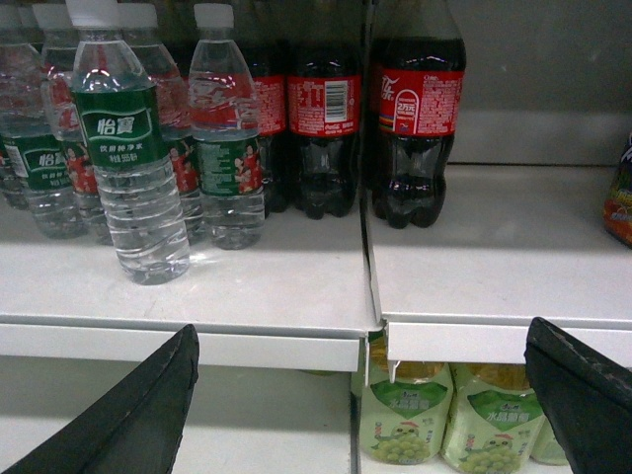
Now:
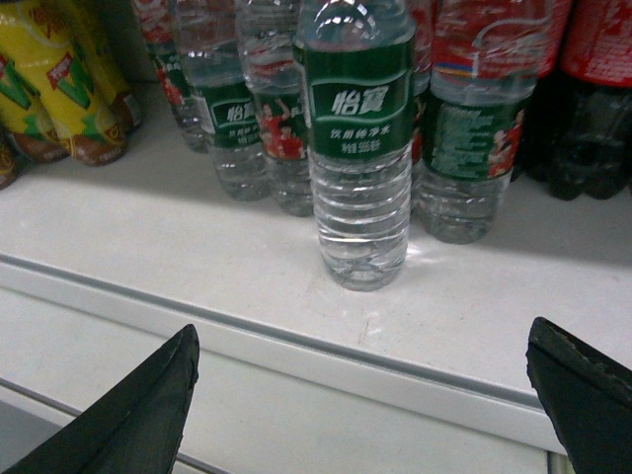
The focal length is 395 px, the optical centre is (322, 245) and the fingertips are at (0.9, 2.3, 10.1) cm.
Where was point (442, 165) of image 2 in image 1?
[208, 186]
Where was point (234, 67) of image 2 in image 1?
[43, 123]
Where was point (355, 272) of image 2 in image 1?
[144, 267]
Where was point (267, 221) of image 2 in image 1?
[79, 251]
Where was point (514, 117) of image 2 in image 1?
[246, 149]
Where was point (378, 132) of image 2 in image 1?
[134, 148]
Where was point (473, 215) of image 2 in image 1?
[238, 223]
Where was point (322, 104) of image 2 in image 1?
[90, 128]
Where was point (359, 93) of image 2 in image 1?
[114, 120]
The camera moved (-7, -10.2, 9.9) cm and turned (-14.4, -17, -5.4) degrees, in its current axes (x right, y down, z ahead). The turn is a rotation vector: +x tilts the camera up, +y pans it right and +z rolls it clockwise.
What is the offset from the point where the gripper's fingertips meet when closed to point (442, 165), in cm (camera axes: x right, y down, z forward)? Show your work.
In image 1: (208, 186)
Lens distortion: small
Corrected for the turn = (208, 186) rotated by (14.4, 17, 5.4) degrees = (336, 77)
Parallax in x = 336 - 442 = -106 px
Pixels from centre = 336 - 322 = 14 px
Depth = (focal length * move right - pixels from centre * move ahead) / parallax = (395 * (-7) - 14 * 9.9) / (-106) = (-2765 - 138.6) / (-106) = -2903.6 / (-106) = 27.4 cm
Right of the camera = (x - centre x) * depth / focal length = (442 - 322) * 27.4 / 395 = 8.3 cm
Down from the camera = (y - centre y) * depth / focal length = (165 - 245) * 27.4 / 395 = -5.5 cm
Offset = (right, down, depth) - fingertips = (8.3, -5.5, 27.4) - (0.9, 2.3, 10.1) = (7.4, -7.8, 17.3) cm
If I closed now, would that point be between the fingertips? no
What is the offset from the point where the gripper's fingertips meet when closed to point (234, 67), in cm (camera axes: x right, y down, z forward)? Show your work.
In image 1: (43, 123)
Lens distortion: small
Corrected for the turn = (43, 123) rotated by (14.4, 17, 5.4) degrees = (187, 10)
Parallax in y = 10 - 67 = -57 px
Pixels from centre = 10 - 245 = -235 px
Depth = (focal length * move down - pixels from centre * move ahead) / parallax = (395 * (-10.2) - (-235) * 9.9) / (-57) = (-4029 - (-2326.5)) / (-57) = -1702.5 / (-57) = 29.9 cm
Right of the camera ≈ -6.7 cm
Down from the camera ≈ -13.6 cm
Offset = (right, down, depth) - fingertips = (-6.7, -13.6, 29.9) - (0.9, 2.3, 10.1) = (-7.6, -15.9, 19.8) cm
If I closed now, would that point be between the fingertips? no
